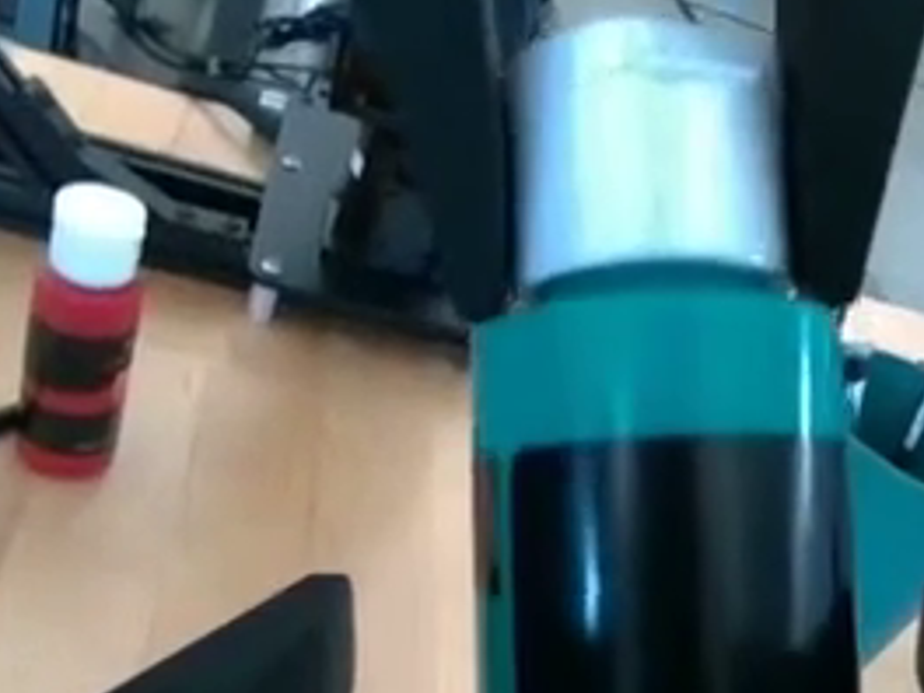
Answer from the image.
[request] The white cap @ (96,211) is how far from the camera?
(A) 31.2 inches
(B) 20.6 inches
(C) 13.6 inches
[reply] (C)
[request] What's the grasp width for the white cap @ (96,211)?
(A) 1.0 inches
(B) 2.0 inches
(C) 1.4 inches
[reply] (A)
